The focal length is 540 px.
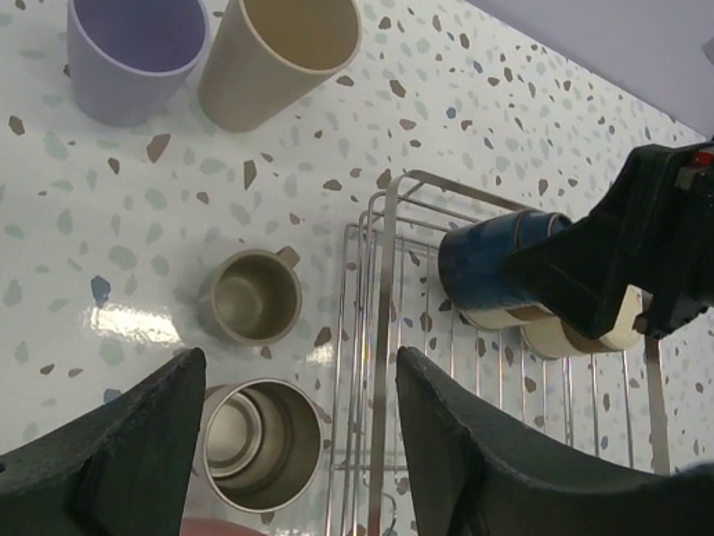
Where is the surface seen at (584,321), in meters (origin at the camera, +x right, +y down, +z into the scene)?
(0.122, 0.029, 0.294)

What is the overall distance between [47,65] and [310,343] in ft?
0.921

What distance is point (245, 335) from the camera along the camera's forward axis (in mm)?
391

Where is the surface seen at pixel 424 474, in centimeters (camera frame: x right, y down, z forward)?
(1.3, 4.1, 10.8)

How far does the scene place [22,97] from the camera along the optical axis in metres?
0.353

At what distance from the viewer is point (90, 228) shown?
362mm

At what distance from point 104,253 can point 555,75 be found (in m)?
0.590

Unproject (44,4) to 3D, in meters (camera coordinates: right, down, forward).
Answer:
(-0.224, -0.188, 0.371)

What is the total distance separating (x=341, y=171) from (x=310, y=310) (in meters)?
0.131

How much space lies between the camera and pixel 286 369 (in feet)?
1.389

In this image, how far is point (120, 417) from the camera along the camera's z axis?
0.092m

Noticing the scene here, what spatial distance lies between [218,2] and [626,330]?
1.476ft

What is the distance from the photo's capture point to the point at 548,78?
68.6cm

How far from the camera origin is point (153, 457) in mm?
98

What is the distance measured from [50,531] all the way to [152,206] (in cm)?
35.6

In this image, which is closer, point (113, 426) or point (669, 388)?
point (113, 426)

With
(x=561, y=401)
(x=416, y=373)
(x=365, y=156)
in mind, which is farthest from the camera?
(x=561, y=401)

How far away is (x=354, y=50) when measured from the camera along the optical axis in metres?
0.347

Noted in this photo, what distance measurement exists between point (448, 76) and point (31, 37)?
1.305 ft

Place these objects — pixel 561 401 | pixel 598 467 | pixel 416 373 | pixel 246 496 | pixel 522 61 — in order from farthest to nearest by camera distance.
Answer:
pixel 522 61 → pixel 561 401 → pixel 246 496 → pixel 416 373 → pixel 598 467

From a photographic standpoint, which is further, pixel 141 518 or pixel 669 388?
pixel 669 388

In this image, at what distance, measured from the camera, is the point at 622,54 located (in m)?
0.717
